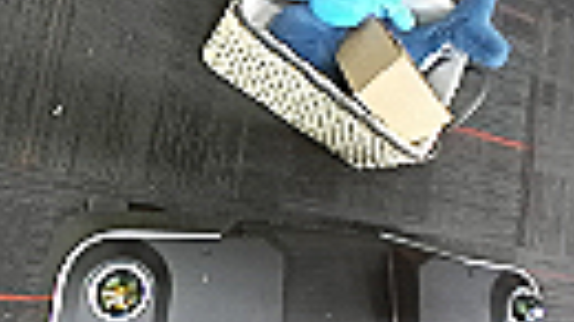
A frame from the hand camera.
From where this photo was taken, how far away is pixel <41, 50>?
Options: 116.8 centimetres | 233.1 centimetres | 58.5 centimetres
58.5 centimetres
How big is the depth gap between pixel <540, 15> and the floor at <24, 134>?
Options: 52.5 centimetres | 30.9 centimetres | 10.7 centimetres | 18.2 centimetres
52.5 centimetres
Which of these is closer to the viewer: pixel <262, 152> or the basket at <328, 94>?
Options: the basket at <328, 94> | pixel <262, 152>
the basket at <328, 94>
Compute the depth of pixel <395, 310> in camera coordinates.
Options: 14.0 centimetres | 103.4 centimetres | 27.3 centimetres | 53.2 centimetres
53.2 centimetres
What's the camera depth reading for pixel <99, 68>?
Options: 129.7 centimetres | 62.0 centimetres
62.0 centimetres
